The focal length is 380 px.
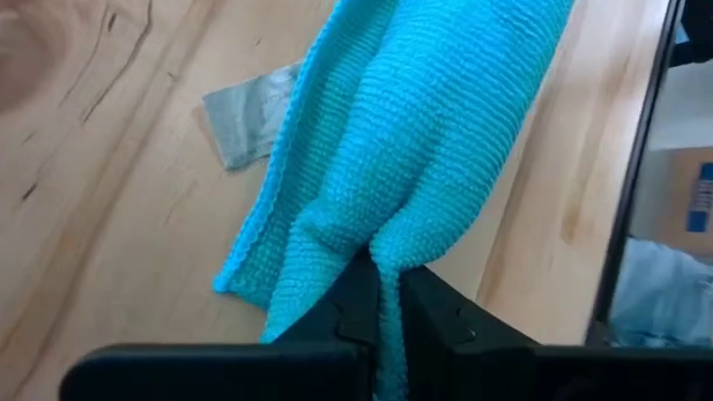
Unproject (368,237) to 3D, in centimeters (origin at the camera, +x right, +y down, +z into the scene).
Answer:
(0.3, 1.0, 9.9)

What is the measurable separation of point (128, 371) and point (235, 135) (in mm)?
89

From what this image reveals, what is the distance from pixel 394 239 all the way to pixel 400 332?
0.072 feet

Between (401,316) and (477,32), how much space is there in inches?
2.85

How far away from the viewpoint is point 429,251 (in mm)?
93

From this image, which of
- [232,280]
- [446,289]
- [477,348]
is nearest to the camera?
[477,348]

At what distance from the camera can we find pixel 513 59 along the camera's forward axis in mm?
96

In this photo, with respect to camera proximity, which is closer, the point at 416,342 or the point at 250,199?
the point at 416,342

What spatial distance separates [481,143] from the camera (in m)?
0.096

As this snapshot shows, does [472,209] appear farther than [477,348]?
Yes

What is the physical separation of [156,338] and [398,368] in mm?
69

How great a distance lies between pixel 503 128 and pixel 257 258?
7.9 centimetres

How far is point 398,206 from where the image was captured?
0.098 metres

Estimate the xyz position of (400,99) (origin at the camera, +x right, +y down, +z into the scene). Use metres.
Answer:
(0.011, -0.025, 0.094)

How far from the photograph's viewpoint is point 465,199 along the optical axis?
9.5 cm

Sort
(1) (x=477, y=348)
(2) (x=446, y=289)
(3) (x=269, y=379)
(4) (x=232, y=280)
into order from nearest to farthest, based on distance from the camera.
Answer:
(3) (x=269, y=379), (1) (x=477, y=348), (2) (x=446, y=289), (4) (x=232, y=280)

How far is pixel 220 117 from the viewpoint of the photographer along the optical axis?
11.2cm

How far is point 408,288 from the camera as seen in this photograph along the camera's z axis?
0.081m

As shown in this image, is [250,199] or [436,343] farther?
[250,199]

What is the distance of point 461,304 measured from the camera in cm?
7.3

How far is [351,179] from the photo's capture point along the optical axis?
95mm

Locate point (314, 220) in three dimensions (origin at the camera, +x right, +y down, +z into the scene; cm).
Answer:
(-1.1, 0.5, 10.1)
